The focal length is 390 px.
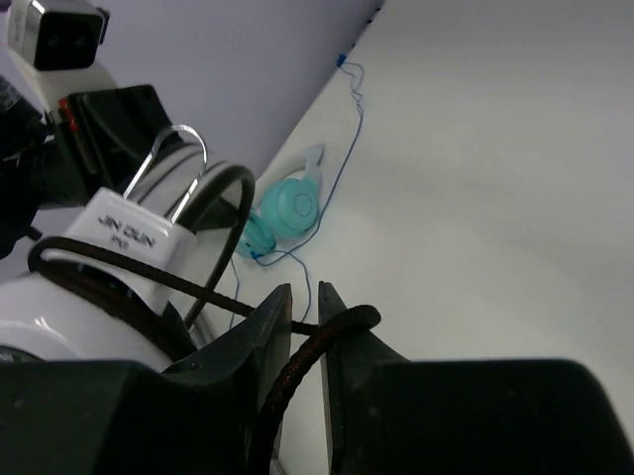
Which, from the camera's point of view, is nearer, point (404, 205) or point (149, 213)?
point (149, 213)

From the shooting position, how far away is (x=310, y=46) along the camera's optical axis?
77.5cm

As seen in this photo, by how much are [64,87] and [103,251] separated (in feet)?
0.562

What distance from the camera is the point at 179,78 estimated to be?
0.688 m

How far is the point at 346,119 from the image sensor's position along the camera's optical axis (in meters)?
0.653

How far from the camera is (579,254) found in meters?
0.324

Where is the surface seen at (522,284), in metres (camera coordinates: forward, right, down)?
(0.345, 0.181, 0.039)

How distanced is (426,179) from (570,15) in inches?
9.54

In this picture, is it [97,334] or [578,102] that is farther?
[578,102]

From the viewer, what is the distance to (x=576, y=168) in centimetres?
35.8

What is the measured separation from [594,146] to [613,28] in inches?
5.76

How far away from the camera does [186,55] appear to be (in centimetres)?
68.0

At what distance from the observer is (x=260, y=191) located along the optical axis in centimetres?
70.7

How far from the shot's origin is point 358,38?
814 mm

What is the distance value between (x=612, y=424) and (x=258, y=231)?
57.7cm

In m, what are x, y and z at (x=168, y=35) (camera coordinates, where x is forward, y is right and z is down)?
(0.656, -0.254, -0.348)

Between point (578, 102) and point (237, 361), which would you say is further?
point (578, 102)

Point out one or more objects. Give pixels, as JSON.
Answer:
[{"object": "thin black cable", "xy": [332, 332]}]
